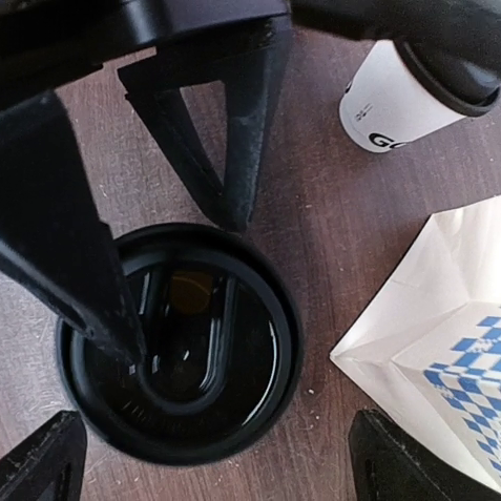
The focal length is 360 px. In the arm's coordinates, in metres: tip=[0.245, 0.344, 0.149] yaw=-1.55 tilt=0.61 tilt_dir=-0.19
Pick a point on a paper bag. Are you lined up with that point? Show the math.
Paper bag: at (443, 349)
Where the gripper would land if lowered vertically: (211, 422)
Gap right in the image ≈ 0.120 m
Gap up in the image ≈ 0.012 m
Image right, in the arm's axes = (cos(yaw), sin(yaw)) = (cos(-1.55), sin(-1.55)) = (0.021, -1.000)
Image up, in the arm's axes = (-sin(yaw), cos(yaw)) = (1.000, 0.021)
Move = gap right * image right + gap up * image up = 0.120 * (0.021, -1.000) + 0.012 * (1.000, 0.021) = (0.015, -0.120) m
Goal = tip + move = (0.245, 0.344) + (0.015, -0.120) = (0.260, 0.224) m
Length of the move = sqrt(0.015^2 + (-0.120)^2) = 0.121 m
Lined up (within 0.02 m)? 0.121 >= 0.02, so no
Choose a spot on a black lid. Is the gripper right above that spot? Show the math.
Black lid: at (460, 85)
Where the gripper would land if lowered vertically: (211, 422)
Gap right in the image ≈ 0.141 m
Gap up in the image ≈ 0.150 m
Image right, in the arm's axes = (cos(yaw), sin(yaw)) = (cos(-1.55), sin(-1.55)) = (0.021, -1.000)
Image up, in the arm's axes = (-sin(yaw), cos(yaw)) = (1.000, 0.021)
Move = gap right * image right + gap up * image up = 0.141 * (0.021, -1.000) + 0.150 * (1.000, 0.021) = (0.153, -0.138) m
Goal = tip + move = (0.245, 0.344) + (0.153, -0.138) = (0.398, 0.206) m
Length of the move = sqrt(0.153^2 + (-0.138)^2) = 0.206 m
Lined up (within 0.02 m)? 0.206 >= 0.02, so no
